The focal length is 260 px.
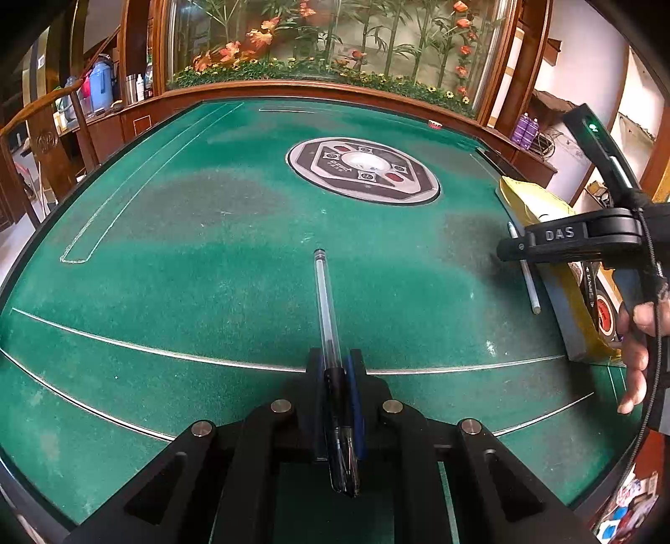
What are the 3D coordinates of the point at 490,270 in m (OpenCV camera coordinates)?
(0.145, -0.017, 0.201)

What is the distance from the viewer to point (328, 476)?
94mm

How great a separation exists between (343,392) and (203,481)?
7.1cm

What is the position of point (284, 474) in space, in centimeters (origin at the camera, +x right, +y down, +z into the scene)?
(-2.1, 8.3, 9.2)

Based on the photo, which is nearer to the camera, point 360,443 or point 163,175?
point 360,443

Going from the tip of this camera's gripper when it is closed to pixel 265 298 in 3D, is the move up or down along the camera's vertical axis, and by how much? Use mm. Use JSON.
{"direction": "up", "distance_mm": 29}

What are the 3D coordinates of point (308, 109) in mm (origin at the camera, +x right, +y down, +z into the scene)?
(-48, -398, 469)

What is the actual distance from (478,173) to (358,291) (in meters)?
0.389

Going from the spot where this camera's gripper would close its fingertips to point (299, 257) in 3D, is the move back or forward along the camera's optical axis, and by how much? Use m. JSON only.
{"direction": "forward", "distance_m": 0.046}

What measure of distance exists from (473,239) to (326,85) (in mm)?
1190

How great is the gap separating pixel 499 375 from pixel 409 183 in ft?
0.756

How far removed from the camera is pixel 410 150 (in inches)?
14.43

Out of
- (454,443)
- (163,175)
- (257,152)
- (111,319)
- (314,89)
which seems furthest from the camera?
(314,89)

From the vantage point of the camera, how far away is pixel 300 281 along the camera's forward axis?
0.534ft

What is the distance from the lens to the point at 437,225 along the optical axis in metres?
0.230

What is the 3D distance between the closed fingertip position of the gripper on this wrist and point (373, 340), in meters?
0.029

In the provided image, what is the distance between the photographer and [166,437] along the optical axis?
0.298 feet

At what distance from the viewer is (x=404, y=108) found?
1.044 m

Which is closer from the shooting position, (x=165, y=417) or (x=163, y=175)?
(x=165, y=417)

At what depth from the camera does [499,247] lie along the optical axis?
19.6 centimetres

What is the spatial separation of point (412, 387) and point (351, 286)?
0.242 feet

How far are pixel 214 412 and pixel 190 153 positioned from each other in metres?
0.325

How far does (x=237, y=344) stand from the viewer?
0.427 ft

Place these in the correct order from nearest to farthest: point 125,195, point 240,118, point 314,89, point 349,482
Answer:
point 349,482, point 125,195, point 240,118, point 314,89

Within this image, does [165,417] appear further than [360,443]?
Yes

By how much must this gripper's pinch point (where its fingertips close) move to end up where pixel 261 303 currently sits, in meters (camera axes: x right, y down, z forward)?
(-0.041, -0.026, 0.018)

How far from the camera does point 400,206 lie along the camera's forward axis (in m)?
0.240
